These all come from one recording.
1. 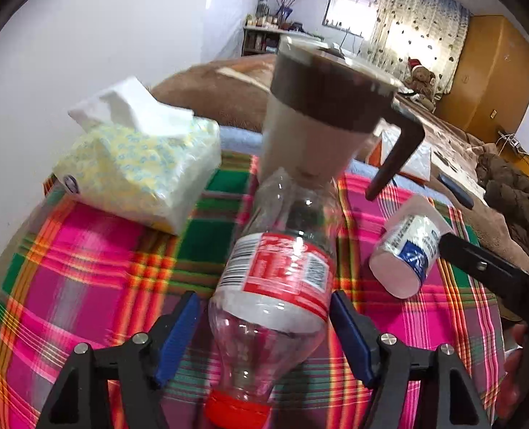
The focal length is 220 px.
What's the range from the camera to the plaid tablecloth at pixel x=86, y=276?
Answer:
The depth is 11.8 centimeters.
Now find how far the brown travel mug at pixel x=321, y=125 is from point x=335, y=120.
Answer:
My estimate is 1.0 centimeters.
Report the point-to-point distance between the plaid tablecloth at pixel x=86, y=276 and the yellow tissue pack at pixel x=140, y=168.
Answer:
Around 8.8 centimeters, point to point.
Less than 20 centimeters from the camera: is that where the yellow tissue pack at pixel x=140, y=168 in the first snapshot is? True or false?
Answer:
true
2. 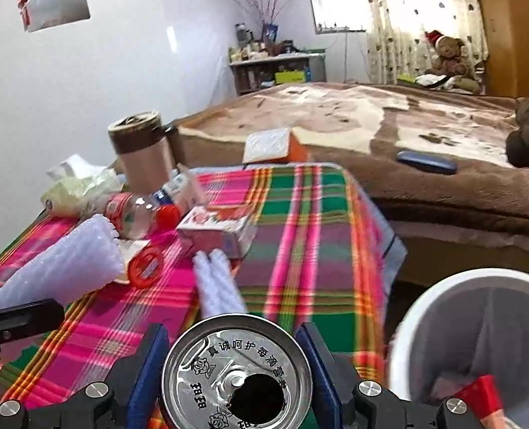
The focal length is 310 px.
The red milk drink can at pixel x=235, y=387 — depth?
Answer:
The camera is 8.4 centimeters from the red milk drink can at pixel x=235, y=387.
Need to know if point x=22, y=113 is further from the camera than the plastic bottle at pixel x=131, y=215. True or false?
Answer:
true
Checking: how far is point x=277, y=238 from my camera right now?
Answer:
Its depth is about 33.0 centimeters.
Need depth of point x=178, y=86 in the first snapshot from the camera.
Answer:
I'd estimate 45.6 centimeters.
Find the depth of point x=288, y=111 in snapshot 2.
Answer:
Estimated at 116.5 centimeters.
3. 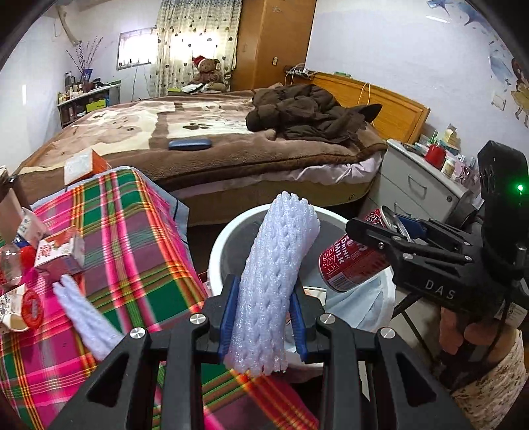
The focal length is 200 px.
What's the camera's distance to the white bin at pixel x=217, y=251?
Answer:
Maybe 23.0 centimeters.
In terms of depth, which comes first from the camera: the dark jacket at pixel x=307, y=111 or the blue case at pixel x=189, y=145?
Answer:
Pretty sure it's the blue case.
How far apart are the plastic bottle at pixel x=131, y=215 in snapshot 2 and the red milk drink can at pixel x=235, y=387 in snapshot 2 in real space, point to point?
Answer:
Approximately 30.8 centimeters.
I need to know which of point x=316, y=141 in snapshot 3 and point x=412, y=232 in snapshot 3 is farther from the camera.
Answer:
Point x=316, y=141 in snapshot 3.
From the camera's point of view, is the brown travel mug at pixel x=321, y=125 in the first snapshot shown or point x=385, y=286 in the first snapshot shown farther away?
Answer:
Point x=385, y=286 in the first snapshot shown.
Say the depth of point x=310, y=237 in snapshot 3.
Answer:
Roughly 12.2 centimeters from the viewpoint.
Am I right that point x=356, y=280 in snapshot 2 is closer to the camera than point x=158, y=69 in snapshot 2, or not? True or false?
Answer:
true
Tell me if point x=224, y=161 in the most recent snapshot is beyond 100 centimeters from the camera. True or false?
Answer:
false
